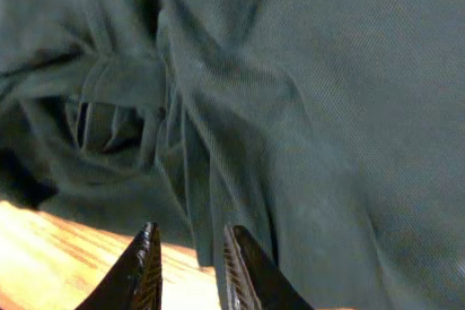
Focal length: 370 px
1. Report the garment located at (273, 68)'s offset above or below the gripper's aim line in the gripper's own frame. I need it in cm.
2.1 up
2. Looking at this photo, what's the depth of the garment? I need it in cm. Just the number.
15.5
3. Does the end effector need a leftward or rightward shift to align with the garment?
right
